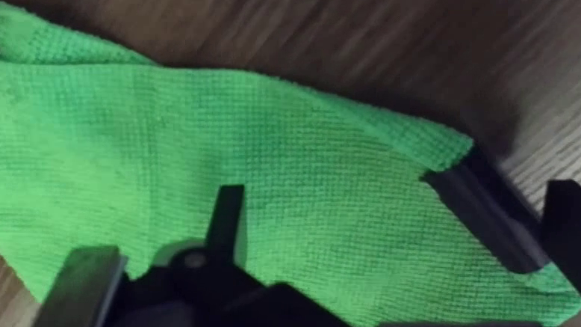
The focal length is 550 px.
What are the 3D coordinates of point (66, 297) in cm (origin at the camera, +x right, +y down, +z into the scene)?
(-4.1, 2.4, 10.2)

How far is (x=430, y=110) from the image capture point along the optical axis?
166mm

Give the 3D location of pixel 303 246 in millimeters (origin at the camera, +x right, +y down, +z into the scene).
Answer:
(5, 29, 192)

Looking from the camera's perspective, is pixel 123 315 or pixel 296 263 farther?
pixel 296 263

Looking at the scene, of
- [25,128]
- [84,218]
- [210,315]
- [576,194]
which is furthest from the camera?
[84,218]

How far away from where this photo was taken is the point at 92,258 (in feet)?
0.368

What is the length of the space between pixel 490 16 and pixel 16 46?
0.439ft

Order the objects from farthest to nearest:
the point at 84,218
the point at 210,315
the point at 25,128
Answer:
the point at 84,218
the point at 25,128
the point at 210,315

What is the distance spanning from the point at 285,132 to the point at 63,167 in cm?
7.4

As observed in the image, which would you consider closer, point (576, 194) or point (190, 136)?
point (576, 194)

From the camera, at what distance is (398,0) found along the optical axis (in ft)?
0.488

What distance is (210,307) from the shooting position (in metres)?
0.101

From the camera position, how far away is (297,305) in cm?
9.3

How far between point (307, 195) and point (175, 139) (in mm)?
46

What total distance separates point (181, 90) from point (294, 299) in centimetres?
9.0

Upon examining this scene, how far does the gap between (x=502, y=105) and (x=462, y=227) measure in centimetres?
4.5

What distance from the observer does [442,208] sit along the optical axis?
182 millimetres

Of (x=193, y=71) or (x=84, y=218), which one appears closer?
(x=193, y=71)

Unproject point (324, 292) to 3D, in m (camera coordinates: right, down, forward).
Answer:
(0.012, 0.047, 0.201)

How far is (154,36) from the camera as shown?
0.159 metres

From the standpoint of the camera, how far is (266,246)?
19.2 cm

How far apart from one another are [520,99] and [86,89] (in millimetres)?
129

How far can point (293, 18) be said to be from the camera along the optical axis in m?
0.154
